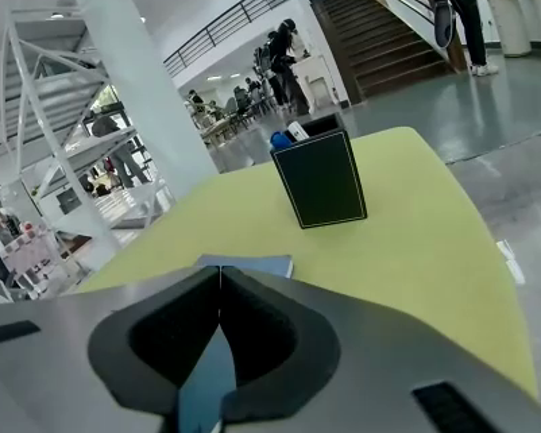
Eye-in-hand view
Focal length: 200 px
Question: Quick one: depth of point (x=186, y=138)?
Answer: 1.021m

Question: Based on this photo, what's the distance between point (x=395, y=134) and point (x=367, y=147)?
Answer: 0.071m

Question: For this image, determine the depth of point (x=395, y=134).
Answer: 0.384m

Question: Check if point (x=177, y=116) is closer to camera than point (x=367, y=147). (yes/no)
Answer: no

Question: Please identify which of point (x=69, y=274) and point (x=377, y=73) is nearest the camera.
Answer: point (x=69, y=274)

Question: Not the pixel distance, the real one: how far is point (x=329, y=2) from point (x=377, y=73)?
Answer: 2.980m

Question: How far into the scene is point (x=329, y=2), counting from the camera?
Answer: 3.050m

